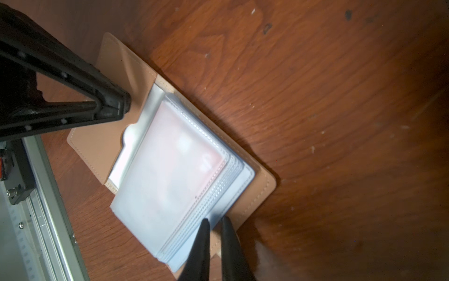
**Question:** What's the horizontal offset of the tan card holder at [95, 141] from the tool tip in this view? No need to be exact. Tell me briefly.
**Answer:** Just about 0.11m left.

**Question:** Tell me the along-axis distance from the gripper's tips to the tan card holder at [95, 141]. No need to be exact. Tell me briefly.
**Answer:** 0.06m in the pointing direction.

